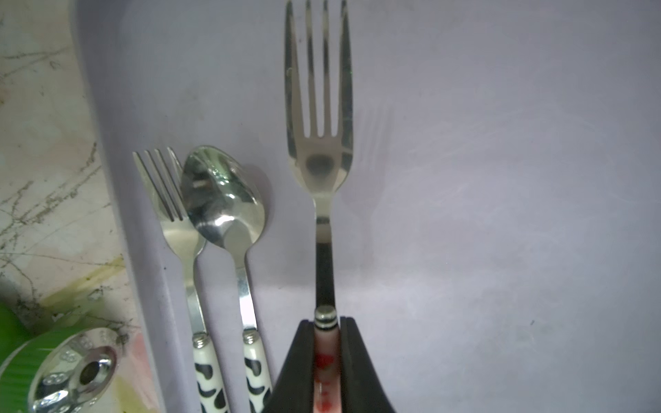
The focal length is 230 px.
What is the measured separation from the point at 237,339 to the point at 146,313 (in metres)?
0.050

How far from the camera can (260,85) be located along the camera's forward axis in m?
0.114

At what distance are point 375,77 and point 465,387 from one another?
17.8cm

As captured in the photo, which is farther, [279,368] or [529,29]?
[279,368]

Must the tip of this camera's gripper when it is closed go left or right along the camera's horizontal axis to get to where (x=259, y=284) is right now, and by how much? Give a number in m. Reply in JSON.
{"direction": "left", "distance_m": 0.039}

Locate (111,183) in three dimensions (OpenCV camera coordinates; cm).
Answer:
(-11.3, -0.9, 12.1)

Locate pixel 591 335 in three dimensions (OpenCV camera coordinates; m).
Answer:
(0.157, 0.074, 0.137)

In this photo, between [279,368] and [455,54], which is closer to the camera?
[455,54]

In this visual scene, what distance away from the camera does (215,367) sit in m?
0.133

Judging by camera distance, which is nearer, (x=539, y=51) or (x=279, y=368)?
(x=539, y=51)

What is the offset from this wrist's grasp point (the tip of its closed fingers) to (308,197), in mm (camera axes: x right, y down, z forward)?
(-10, -53, 28)

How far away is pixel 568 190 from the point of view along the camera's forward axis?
12.3 cm

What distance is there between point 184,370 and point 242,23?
18.4 centimetres

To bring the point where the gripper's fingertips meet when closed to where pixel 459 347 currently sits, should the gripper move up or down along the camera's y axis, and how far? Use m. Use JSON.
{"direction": "down", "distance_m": 0.031}

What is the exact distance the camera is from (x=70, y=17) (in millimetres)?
110

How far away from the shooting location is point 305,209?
0.408 feet

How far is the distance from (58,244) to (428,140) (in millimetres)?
209

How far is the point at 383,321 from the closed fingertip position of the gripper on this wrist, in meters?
0.054

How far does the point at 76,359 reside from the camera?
113mm

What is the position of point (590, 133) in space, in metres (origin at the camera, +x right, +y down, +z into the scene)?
(0.134, -0.033, 0.118)

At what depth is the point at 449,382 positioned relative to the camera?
14.2 centimetres

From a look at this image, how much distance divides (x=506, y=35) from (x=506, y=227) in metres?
0.090

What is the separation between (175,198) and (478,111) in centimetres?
16.1

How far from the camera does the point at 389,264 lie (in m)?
0.130

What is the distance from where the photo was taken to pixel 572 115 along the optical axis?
11.7cm
